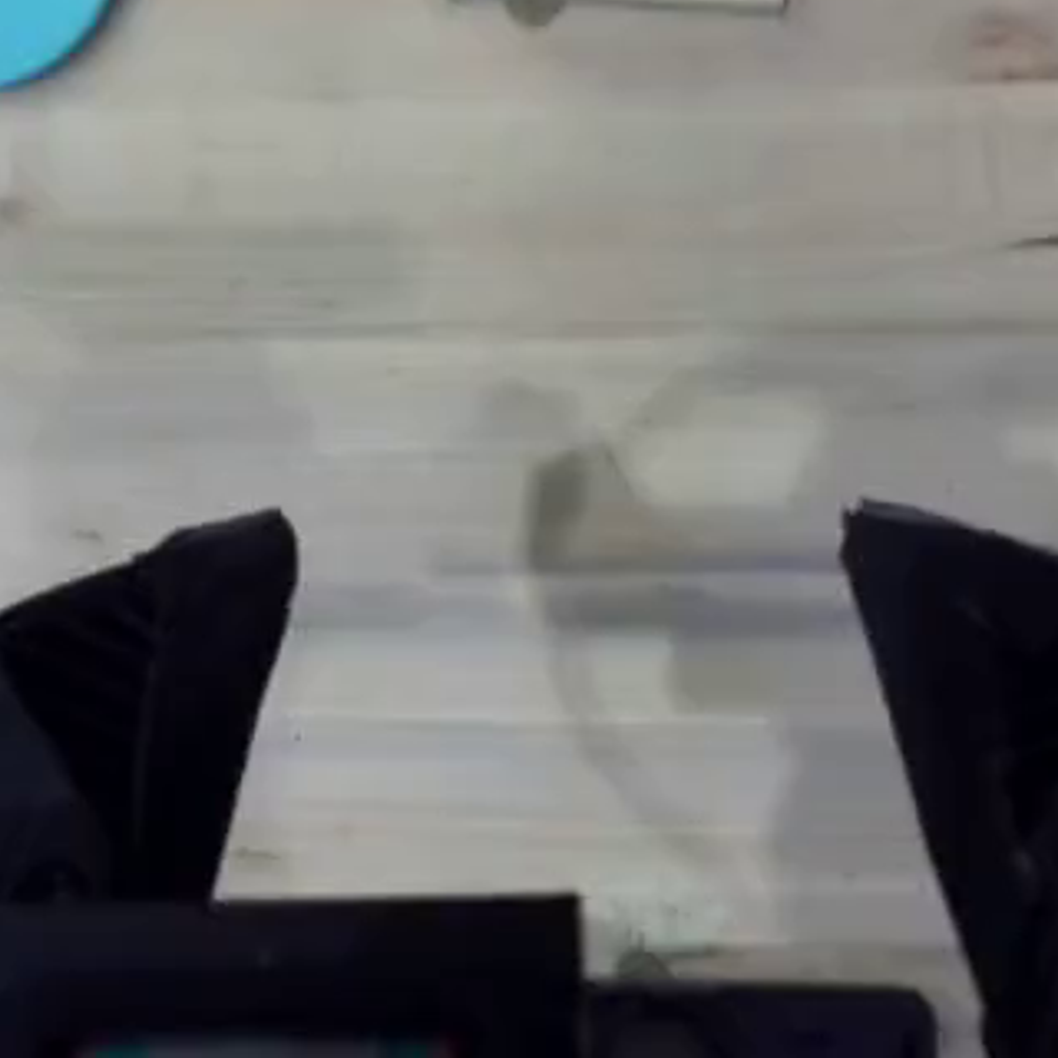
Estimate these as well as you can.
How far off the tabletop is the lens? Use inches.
17.8 inches
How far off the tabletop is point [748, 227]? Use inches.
0.0 inches
